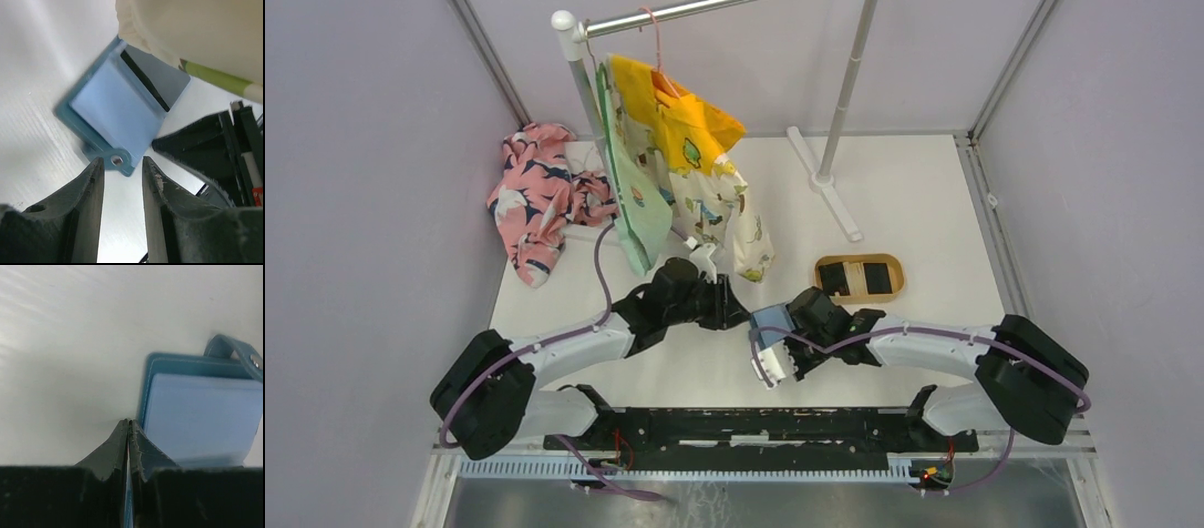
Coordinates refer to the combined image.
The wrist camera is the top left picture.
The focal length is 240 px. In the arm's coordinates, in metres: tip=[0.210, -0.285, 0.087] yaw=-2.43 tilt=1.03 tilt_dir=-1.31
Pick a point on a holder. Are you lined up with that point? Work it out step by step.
Holder: pixel (114, 109)
Where the gripper would land if lowered straight down: (72, 153)
Error right in the picture ≈ 0.034 m
Error up in the picture ≈ 0.039 m
Picture right, in the arm's axes = (cos(yaw), sin(yaw)) = (cos(-2.43), sin(-2.43)) = (-0.757, -0.653)
Picture up, in the arm's axes = (-sin(yaw), cos(yaw)) = (0.653, -0.757)
Move = error right · picture right + error up · picture up = 0.034 · (-0.757, -0.653) + 0.039 · (0.653, -0.757) = (0.000, -0.052) m
Target = tip + move = (0.210, -0.285) + (0.000, -0.052) = (0.210, -0.337) m
Distance to move = √(0.000² + (-0.052)²) = 0.052 m
Lined up (within 0.02 m)? 0.052 ≥ 0.02, so no
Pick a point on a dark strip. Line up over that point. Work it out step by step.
Dark strip: pixel (145, 81)
Where the gripper would land if lowered straight down: (72, 153)
Error right in the picture ≈ 0.069 m
Error up in the picture ≈ 0.069 m
Picture right, in the arm's axes = (cos(yaw), sin(yaw)) = (cos(-2.43), sin(-2.43)) = (-0.757, -0.653)
Picture up, in the arm's axes = (-sin(yaw), cos(yaw)) = (0.653, -0.757)
Move = error right · picture right + error up · picture up = 0.069 · (-0.757, -0.653) + 0.069 · (0.653, -0.757) = (-0.007, -0.097) m
Target = tip + move = (0.210, -0.285) + (-0.007, -0.097) = (0.203, -0.382) m
Distance to move = √((-0.007)² + (-0.097)²) = 0.097 m
Lined up before the move (within 0.02 m)? 0.097 ≥ 0.02, so no
